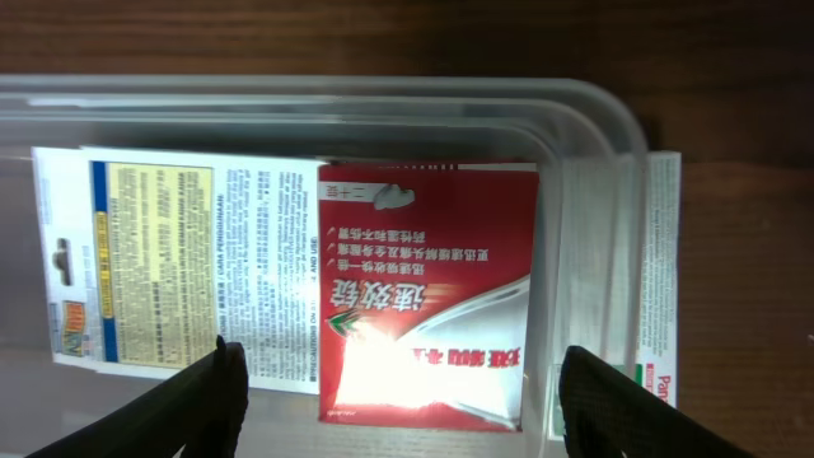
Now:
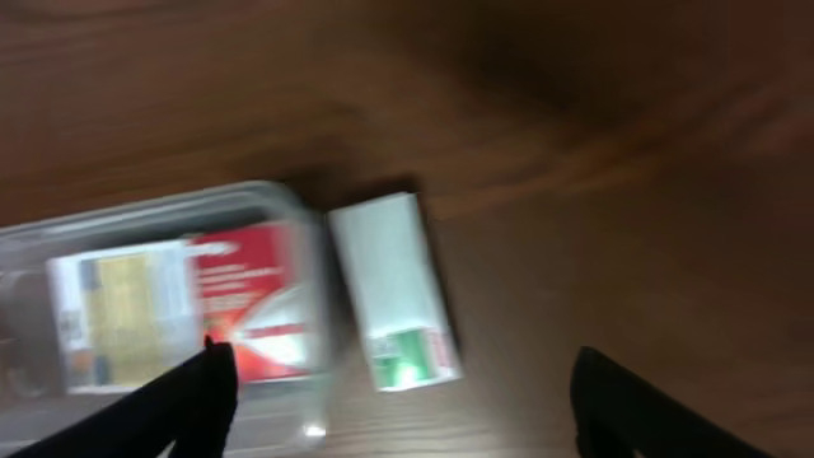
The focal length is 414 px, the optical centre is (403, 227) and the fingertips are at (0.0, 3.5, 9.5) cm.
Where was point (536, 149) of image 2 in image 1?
out of view
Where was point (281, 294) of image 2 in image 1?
[485, 296]
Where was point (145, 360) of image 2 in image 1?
[192, 338]
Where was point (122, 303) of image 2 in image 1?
[164, 244]
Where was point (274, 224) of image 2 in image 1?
[531, 170]
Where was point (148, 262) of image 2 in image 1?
[216, 186]
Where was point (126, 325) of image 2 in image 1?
[166, 279]
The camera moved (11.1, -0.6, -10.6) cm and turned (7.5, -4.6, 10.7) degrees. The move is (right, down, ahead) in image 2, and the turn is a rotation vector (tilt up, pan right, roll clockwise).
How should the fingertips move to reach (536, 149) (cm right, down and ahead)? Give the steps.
Same point in image 1: out of view, so can't triangulate
Depth by eye: about 27.0 cm
Right of the camera = (x - centre x) * depth / focal length = (536 - 403) * 27.0 / 414 = 8.7 cm
Down from the camera = (y - centre y) * depth / focal length = (149 - 227) * 27.0 / 414 = -5.1 cm
Offset = (right, down, depth) - fingertips = (8.7, -5.1, 27.0) - (0.0, 3.5, 9.5) = (8.7, -8.6, 17.5) cm
Would the fingertips close on that exact spot? no
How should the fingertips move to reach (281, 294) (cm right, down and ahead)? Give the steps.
Same point in image 1: (485, 296)
Lens distortion: small
With the camera's turn undone = (485, 296) rotated by (-7.5, 4.6, -10.7) degrees = (540, 334)
Disparity in x = 540 - 281 = 259 px
Pixels from centre = 540 - 403 = 137 px
Depth = (focal length * move right - pixels from centre * move ahead) / disparity = (414 * 11.1 - 137 * (-10.6)) / 259 = (4595.4 - (-1452.2)) / 259 = 6047.6 / 259 = 23.3 cm
Right of the camera = (x - centre x) * depth / focal length = (281 - 403) * 23.3 / 414 = -6.9 cm
Down from the camera = (y - centre y) * depth / focal length = (294 - 227) * 23.3 / 414 = 3.8 cm
Offset = (right, down, depth) - fingertips = (-6.9, 3.8, 23.3) - (0.0, 3.5, 9.5) = (-6.9, 0.3, 13.8) cm
Would the fingertips close on that exact spot? no
